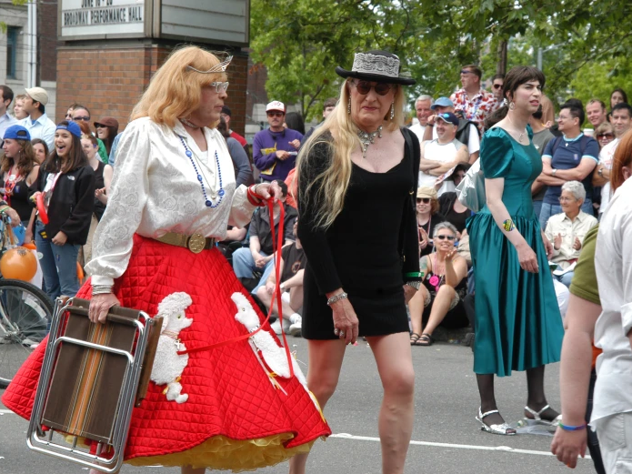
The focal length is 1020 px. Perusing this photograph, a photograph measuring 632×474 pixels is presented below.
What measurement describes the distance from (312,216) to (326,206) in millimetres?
82

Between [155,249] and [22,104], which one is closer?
[155,249]

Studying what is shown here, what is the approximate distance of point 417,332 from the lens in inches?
401

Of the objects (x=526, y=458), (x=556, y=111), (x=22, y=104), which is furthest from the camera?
(x=556, y=111)

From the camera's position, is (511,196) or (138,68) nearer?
(511,196)

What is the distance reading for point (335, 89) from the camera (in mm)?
24513

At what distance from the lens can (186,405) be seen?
12.9 feet

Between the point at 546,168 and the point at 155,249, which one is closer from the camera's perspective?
the point at 155,249

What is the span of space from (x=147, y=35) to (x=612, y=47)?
7.29 metres

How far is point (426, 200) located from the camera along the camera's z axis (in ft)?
36.4

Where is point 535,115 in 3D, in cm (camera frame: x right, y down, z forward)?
(226, -125, 1057)

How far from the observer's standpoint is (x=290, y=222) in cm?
1159

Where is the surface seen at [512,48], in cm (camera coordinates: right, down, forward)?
(876, -839, 4562)

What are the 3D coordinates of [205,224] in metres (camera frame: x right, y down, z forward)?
(-0.46, -0.05, 4.28)

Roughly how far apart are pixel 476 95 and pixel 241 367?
913cm

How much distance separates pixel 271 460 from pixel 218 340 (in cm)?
52

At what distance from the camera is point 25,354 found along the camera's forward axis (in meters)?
7.56

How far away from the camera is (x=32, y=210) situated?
1058 centimetres

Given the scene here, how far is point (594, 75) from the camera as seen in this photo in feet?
127

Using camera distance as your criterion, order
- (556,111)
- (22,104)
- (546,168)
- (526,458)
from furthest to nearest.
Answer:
(556,111) → (22,104) → (546,168) → (526,458)

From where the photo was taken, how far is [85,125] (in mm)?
12146

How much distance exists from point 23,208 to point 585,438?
28.3ft

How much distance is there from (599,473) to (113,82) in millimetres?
11969
